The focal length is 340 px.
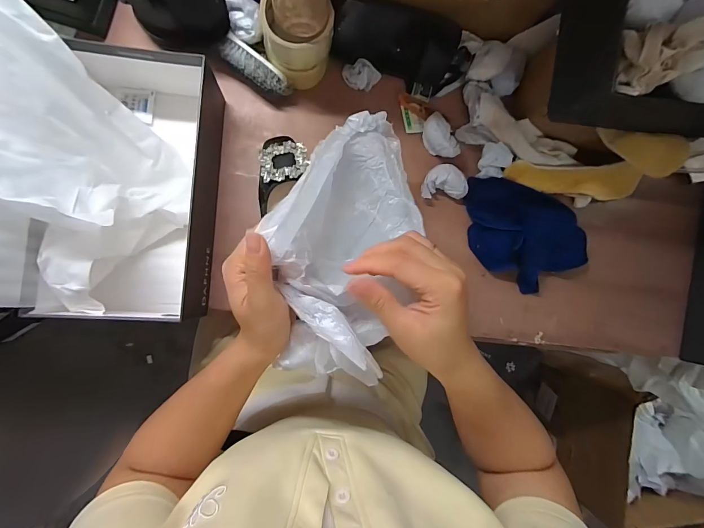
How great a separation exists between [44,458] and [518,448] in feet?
4.904

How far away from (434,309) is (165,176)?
35.3cm

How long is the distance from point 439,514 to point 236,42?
21.78 inches

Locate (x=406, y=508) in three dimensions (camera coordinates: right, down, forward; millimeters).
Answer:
(42, 190, 265)

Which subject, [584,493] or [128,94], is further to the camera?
[584,493]

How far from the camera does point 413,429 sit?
0.509m

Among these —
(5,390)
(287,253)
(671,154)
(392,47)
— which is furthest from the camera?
(5,390)

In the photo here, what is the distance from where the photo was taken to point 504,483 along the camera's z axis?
0.342m

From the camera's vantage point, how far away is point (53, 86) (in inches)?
12.10

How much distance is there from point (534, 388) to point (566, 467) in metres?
0.229

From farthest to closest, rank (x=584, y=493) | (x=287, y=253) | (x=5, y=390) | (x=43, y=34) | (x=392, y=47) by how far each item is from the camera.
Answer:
(x=5, y=390)
(x=584, y=493)
(x=392, y=47)
(x=43, y=34)
(x=287, y=253)

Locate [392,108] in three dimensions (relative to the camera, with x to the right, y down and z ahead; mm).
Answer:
(58, -225, 494)

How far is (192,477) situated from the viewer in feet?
0.965

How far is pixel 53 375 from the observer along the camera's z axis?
1122 millimetres

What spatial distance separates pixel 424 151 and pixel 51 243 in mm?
466

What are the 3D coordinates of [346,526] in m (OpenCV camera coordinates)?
(-0.004, 0.193, 0.252)

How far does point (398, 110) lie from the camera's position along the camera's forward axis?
49.5 centimetres

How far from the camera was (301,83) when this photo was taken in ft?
1.523

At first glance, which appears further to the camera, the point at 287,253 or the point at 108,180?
the point at 108,180

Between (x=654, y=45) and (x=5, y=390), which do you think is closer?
(x=654, y=45)

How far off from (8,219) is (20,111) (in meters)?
0.122

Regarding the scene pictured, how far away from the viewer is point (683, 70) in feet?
0.997

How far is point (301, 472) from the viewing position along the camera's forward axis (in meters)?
0.284
